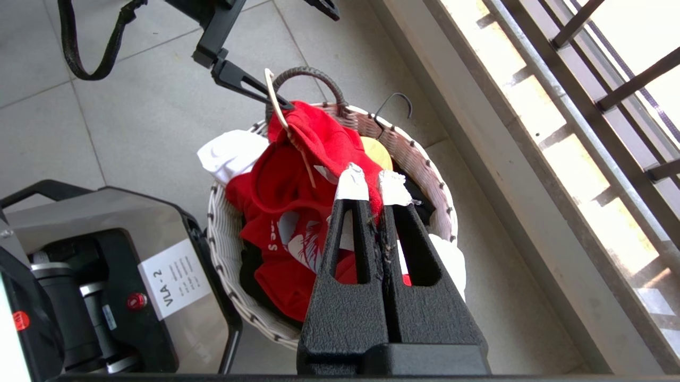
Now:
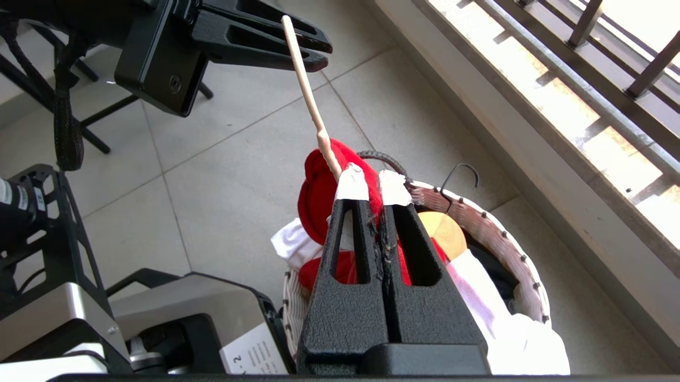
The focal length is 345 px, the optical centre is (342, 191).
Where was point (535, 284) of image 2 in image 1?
[448, 209]
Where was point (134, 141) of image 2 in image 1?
[30, 37]
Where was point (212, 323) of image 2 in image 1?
[130, 238]
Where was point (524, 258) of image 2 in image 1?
[442, 185]
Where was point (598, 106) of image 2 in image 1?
[526, 55]
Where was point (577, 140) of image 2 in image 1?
[503, 85]
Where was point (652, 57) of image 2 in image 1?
[577, 11]
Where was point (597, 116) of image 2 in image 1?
[524, 64]
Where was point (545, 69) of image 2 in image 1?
[487, 11]
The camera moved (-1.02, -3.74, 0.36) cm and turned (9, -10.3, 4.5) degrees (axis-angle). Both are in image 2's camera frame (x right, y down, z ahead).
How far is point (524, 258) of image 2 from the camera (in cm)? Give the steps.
Match in image 1: (442, 185)
Lens distortion: small
Without the rotation = (442, 185) rotated by (-9, 10.3, -4.5) degrees = (516, 230)
Shift in y = 230 - 258 = -28 px
Pixels from centre = 230 - 191 = 39 px
Depth = (focal length * move down - pixels from centre * move ahead) / shift = (345 * (-3.74) - 39 * 0.36) / (-28) = (-1290.3 - 14.04) / (-28) = -1304.34 / (-28) = 46.6 cm
